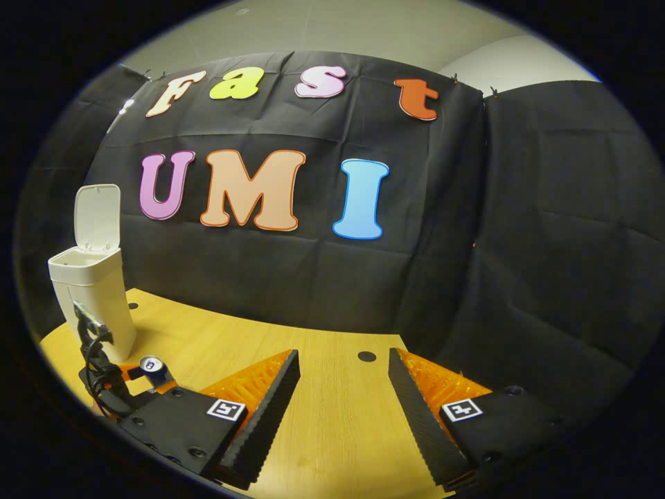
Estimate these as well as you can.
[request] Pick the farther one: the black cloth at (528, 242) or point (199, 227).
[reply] Point (199, 227)
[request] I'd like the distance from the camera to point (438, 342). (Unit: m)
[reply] 0.781 metres
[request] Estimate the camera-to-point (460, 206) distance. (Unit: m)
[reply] 0.707 metres
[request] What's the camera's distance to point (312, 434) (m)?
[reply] 0.293 metres
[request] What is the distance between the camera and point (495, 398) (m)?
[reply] 0.053 metres
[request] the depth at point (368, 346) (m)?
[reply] 0.681 metres
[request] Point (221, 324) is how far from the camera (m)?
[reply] 0.683 metres
